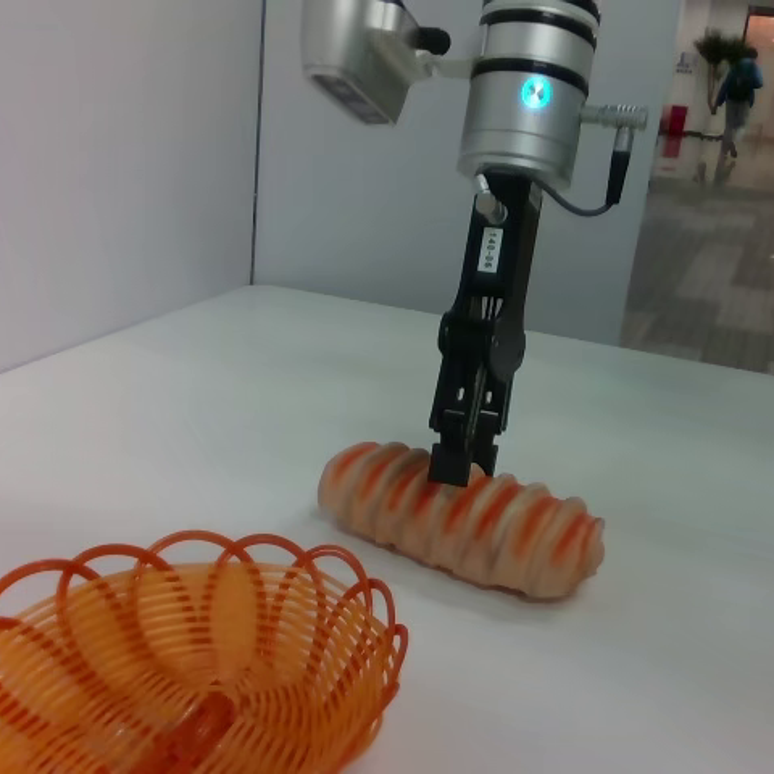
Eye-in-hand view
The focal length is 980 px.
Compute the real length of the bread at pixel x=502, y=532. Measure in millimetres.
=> About 140 millimetres
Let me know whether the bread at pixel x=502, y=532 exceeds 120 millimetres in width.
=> No
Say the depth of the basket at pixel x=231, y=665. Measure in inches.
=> About 13.9 inches
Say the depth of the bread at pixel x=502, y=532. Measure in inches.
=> About 16.9 inches
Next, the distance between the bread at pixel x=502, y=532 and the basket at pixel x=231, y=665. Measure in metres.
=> About 0.132 metres
